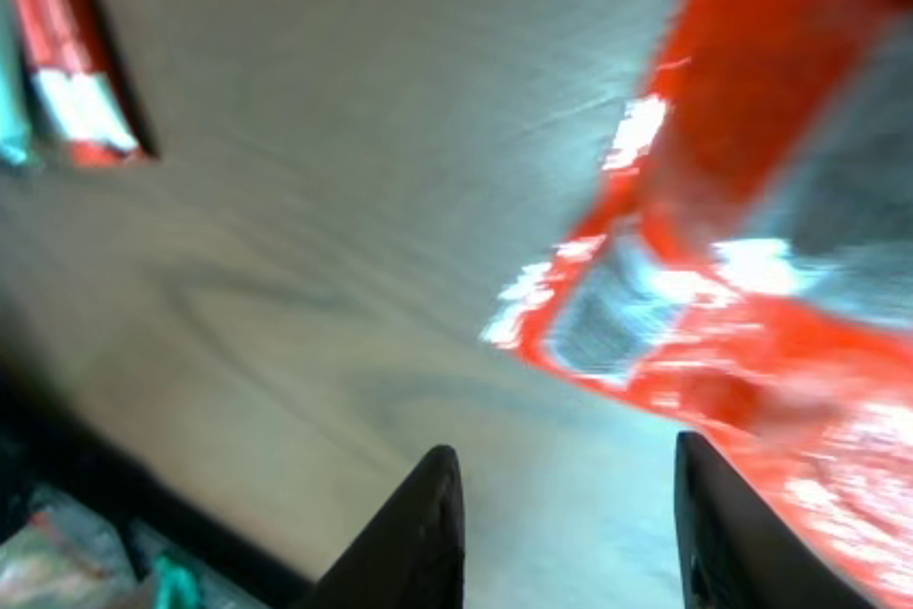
### To point the jaws dead-on at the crinkled red packet at 63,31, how much should they move horizontally and vertically in the gripper's frame?
5.5 inches left, 1.7 inches up.

### From the fingertips, how far forward (along the gripper axis) is the crinkled red packet at 63,31?
5.2 inches.

